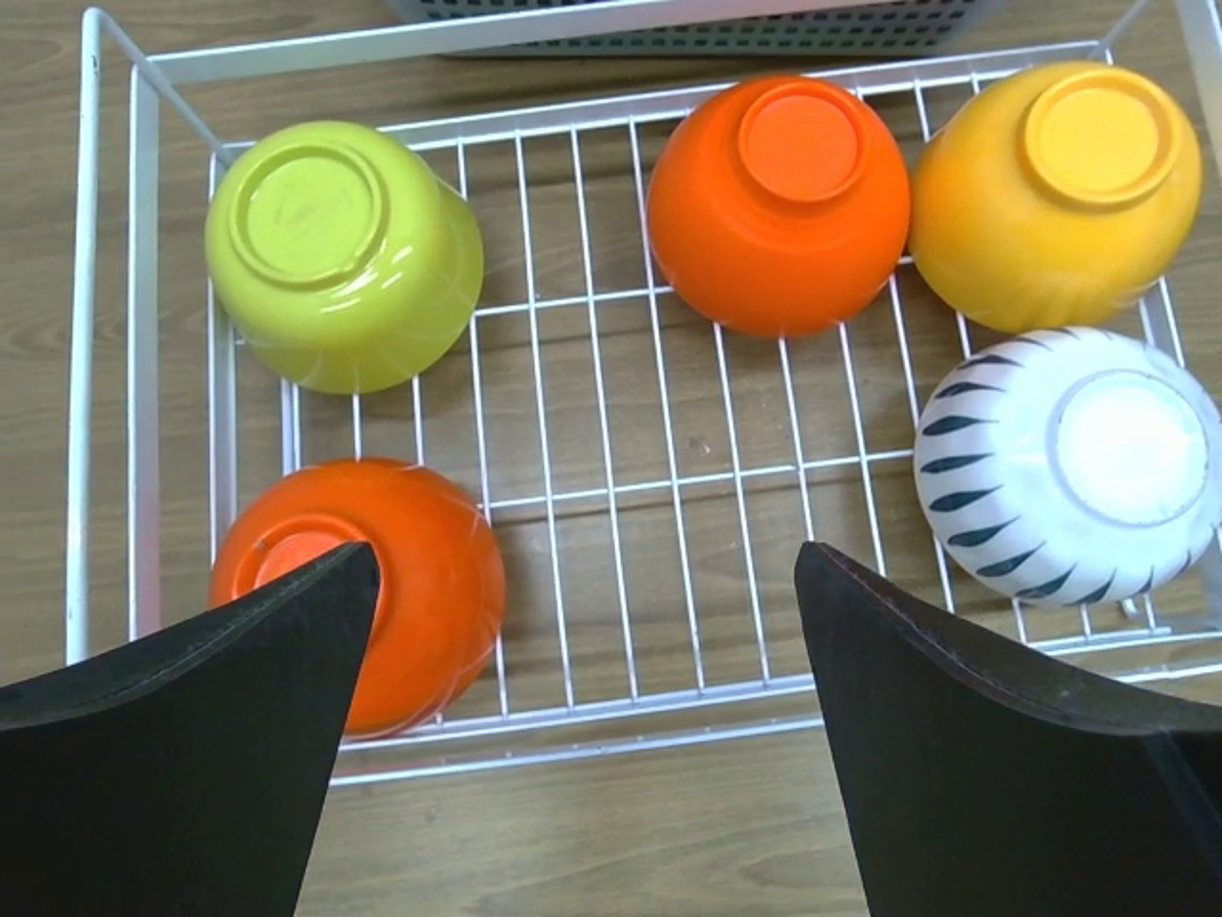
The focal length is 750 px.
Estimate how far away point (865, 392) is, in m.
0.362
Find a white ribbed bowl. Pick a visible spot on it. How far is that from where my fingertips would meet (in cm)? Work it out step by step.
Where the fingertips would meet: pixel (583, 562), depth ≈ 14.9 cm
White ribbed bowl: pixel (1066, 463), depth ≈ 25.6 cm
Ahead = object depth - fingertip depth = 25.6 - 14.9 = 10.7 cm
Right of the fingertips ≈ 16.2 cm
Down from the fingertips ≈ -2.0 cm
Straight-line distance = sqrt(ahead^2 + right^2 + down^2) = sqrt(10.7^2 + 16.2^2 + (-2.0)^2) = 19.5 cm
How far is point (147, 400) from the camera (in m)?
0.258
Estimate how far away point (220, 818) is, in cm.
9.3
